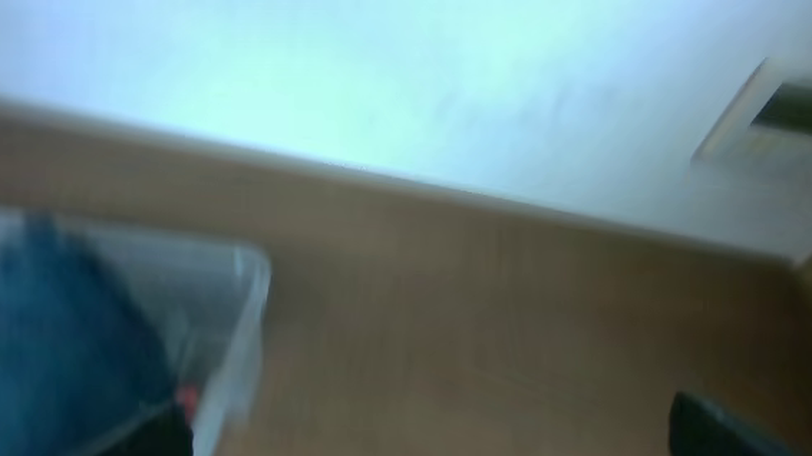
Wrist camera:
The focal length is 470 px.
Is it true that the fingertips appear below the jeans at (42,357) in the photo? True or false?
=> True.
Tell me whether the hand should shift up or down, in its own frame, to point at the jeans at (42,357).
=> Down.
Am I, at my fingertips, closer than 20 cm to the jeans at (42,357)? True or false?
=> False.
